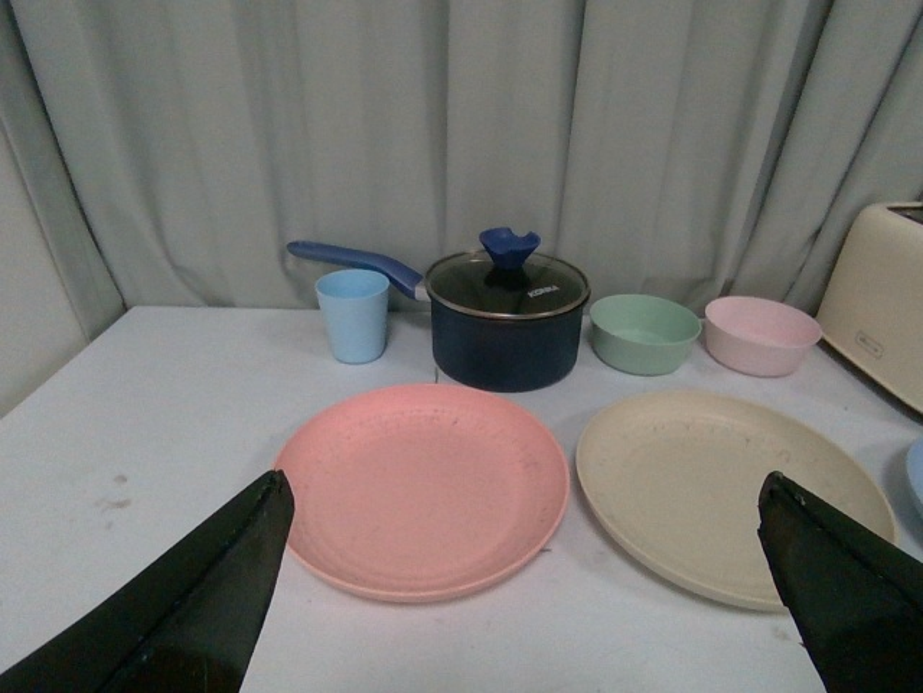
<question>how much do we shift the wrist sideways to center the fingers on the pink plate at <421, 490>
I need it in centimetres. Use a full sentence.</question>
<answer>To be in line with the pink plate at <421, 490>, the fingertips should slide 4.0 cm left.</answer>
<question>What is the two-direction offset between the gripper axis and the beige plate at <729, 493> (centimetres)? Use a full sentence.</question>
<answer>To line the gripper up with the beige plate at <729, 493> in its own frame, it should move 20.4 cm right and 25.3 cm down.</answer>
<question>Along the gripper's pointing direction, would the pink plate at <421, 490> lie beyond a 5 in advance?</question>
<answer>yes</answer>
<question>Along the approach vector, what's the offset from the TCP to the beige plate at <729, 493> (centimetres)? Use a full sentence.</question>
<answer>Counting only the direction the gripper points, the beige plate at <729, 493> is ahead of the jaw tips by 26.1 cm.</answer>
